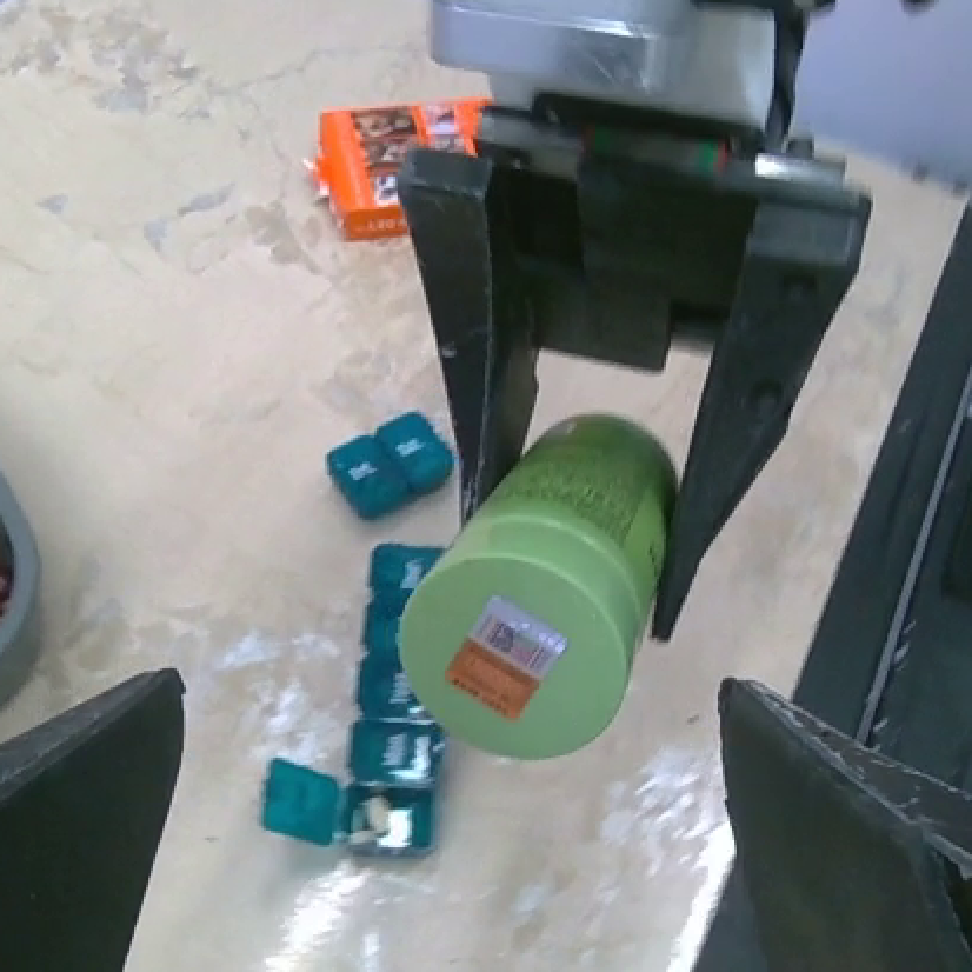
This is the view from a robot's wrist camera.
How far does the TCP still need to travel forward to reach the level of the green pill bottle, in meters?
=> Approximately 0.030 m.
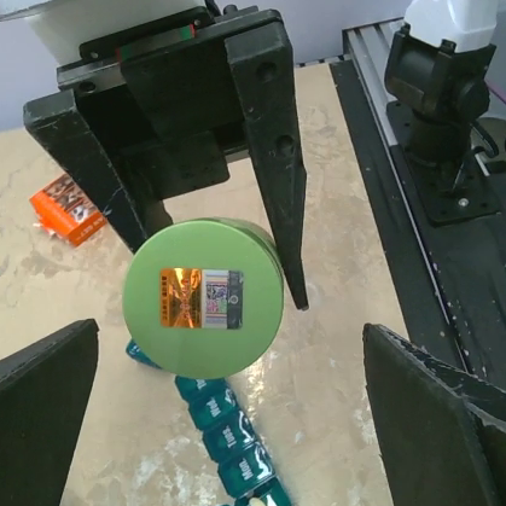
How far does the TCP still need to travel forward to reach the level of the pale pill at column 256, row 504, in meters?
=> Approximately 0.015 m.
